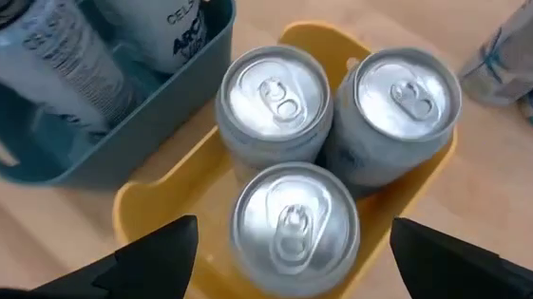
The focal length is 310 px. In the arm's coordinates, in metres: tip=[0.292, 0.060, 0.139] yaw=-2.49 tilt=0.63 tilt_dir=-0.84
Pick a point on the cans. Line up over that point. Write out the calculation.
Cans: at (293, 228)
Going straight down, the gripper lands at: (293, 231)
Gap right in the picture ≈ 0.000 m
Gap up in the picture ≈ 0.001 m
Picture right, in the arm's axes = (cos(yaw), sin(yaw)) = (cos(-2.49), sin(-2.49)) = (-0.795, -0.606)
Picture up, in the arm's axes = (-sin(yaw), cos(yaw)) = (0.606, -0.795)
Move = gap right × picture right + gap up × picture up = 0.000 × (-0.795, -0.606) + 0.001 × (0.606, -0.795) = (0.001, -0.001) m
Goal = tip + move = (0.292, 0.060) + (0.001, -0.001) = (0.293, 0.059) m
Distance to move = √(0.001² + (-0.001)²) = 0.001 m
Already lined up (within 0.02 m)? 0.001 < 0.02, so yes
